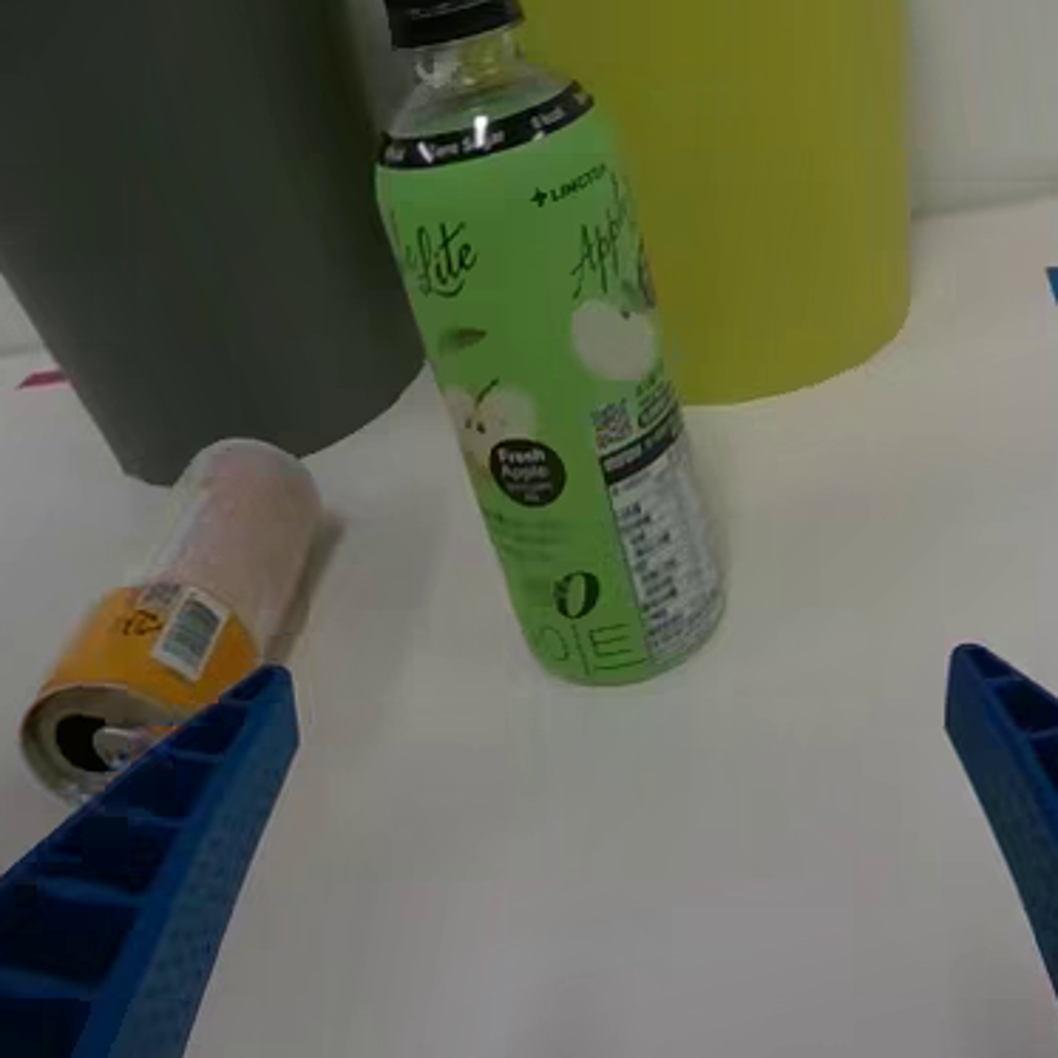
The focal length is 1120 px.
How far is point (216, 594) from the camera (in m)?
0.341
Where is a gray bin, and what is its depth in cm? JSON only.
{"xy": [171, 180], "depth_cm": 42.4}
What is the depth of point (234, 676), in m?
0.330
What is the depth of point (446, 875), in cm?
28.2
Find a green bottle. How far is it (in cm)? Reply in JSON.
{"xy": [540, 361], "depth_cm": 27.3}
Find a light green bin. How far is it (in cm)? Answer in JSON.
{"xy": [690, 69], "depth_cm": 38.0}
